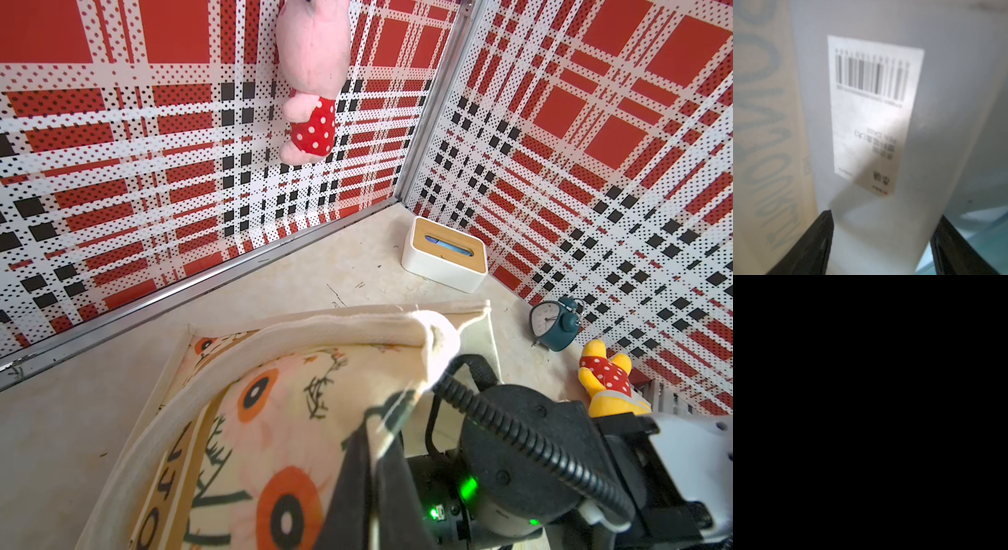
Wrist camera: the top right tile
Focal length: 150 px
teleop check: sideways distance from claw to the frosted pencil case @ (871, 119)? (Unit: mm) No need to be exact. Answer in JSON. Positive means right.
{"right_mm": -4}
how far is the frosted pencil case @ (871, 119) off the gripper line vertically in the hand cam
(Unit: mm) No need to be exact. Answer in JSON. Positive means up.
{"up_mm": 63}
